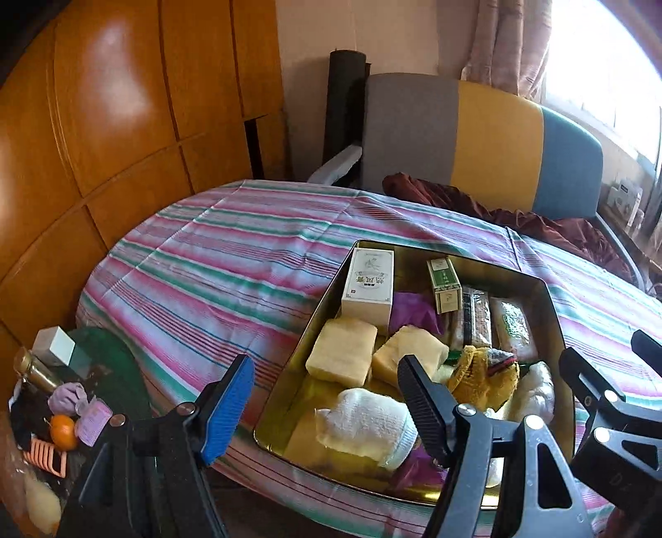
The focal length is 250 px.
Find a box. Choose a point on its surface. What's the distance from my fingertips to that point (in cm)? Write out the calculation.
Where the fingertips would meet: pixel (324, 355), depth ≈ 13.1 cm
Box: pixel (368, 284), depth ≈ 26.5 cm
Ahead = object depth - fingertip depth = 26.5 - 13.1 = 13.4 cm
Right of the fingertips ≈ 4.6 cm
Down from the fingertips ≈ -3.9 cm
Straight-line distance = √(ahead² + right² + down²) = √(13.4² + 4.6² + (-3.9)²) = 14.7 cm
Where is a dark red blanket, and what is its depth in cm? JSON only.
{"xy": [525, 223], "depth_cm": 42.6}
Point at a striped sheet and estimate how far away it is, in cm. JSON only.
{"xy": [228, 271], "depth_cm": 37.9}
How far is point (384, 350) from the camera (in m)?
0.22
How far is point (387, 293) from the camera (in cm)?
25.3
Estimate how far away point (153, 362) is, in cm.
25.2
